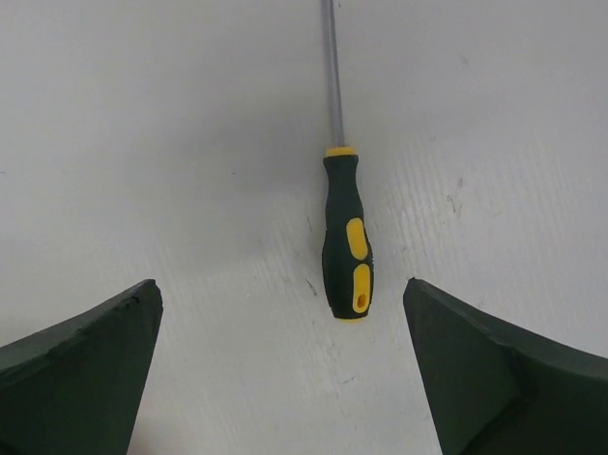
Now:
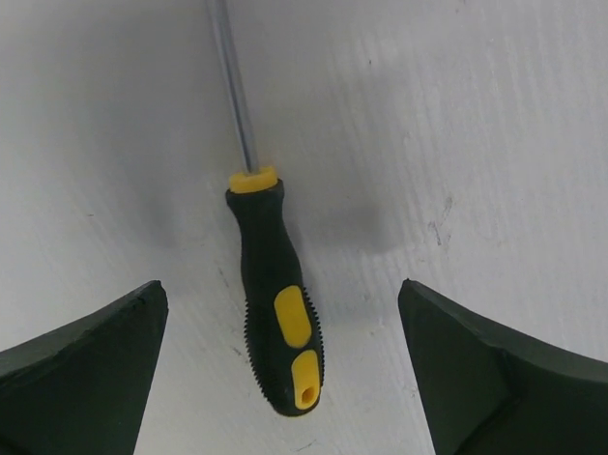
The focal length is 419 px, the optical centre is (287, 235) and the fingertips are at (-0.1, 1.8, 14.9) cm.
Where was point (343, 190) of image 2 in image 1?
[393, 169]
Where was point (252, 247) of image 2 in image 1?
[336, 189]
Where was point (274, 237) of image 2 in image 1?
[349, 185]
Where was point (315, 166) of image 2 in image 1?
[377, 151]
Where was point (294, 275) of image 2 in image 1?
[359, 212]
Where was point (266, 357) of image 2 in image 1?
[336, 266]
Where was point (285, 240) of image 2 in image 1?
[355, 190]
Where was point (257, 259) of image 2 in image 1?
[338, 197]
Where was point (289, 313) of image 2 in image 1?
[355, 235]
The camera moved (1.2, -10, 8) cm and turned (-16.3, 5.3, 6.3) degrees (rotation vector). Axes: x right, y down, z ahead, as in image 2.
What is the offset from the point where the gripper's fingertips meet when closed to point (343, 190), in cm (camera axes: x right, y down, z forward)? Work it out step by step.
Match in image 1: (393, 169)
Lens distortion: small
With the camera's turn undone = (393, 169) rotated by (16.3, -5.3, -6.3) degrees = (345, 30)
Parallax in y = 30 − 190 = -160 px
Pixels from centre = 30 − 235 = -205 px
Depth = (focal length × move down − pixels from centre × move ahead) ÷ parallax = (419 × (-10) − (-205) × 8) ÷ (-160) = (-4190 − (-1640)) ÷ (-160) = -2550 ÷ (-160) = 15.9 cm
Right of the camera = (x − centre x) × depth ÷ focal length = (343 − 287) × 15.9 ÷ 419 = 2.1 cm
Down from the camera = (y − centre y) × depth ÷ focal length = (190 − 235) × 15.9 ÷ 419 = -1.7 cm
From the fingertips = (right, down, depth) − fingertips = (2.1, -1.7, 15.9) − (-0.1, 1.8, 14.9) = (2.2, -3.5, 1.0) cm
Between the fingers? no
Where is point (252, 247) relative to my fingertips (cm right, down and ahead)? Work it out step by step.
Match in image 1: (336, 189)
Lens distortion: small
With the camera's turn undone = (336, 189) rotated by (16.3, -5.3, -6.3) degrees = (286, 58)
Parallax in y = 58 − 247 = -189 px
Pixels from centre = 58 − 235 = -177 px
Depth = (focal length × move down − pixels from centre × move ahead) ÷ parallax = (419 × (-10) − (-177) × 8) ÷ (-189) = (-4190 − (-1416)) ÷ (-189) = -2774 ÷ (-189) = 14.7 cm
Right of the camera = (x − centre x) × depth ÷ focal length = (252 − 287) × 14.7 ÷ 419 = -1.2 cm
Down from the camera = (y − centre y) × depth ÷ focal length = (247 − 235) × 14.7 ÷ 419 = 0.4 cm
From the fingertips = (right, down, depth) − fingertips = (-1.2, 0.4, 14.7) − (-0.1, 1.8, 14.9) = (-1.1, -1.4, -0.2) cm
Between the fingers? maybe
